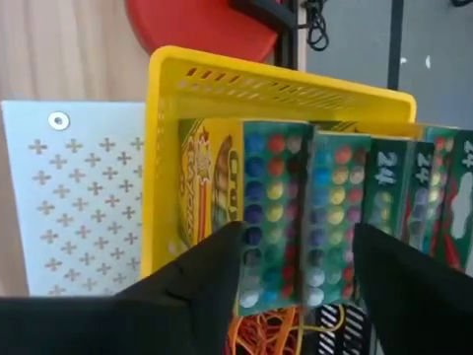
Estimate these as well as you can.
Q1. how much the gripper must go left-right, up-down and front-back for touching the yellow basket at (173, 148)?
A1. The displacement from the fingertips to the yellow basket at (173, 148) in the end-effector frame is 0.059 m to the left, 0.016 m up and 0.053 m forward.

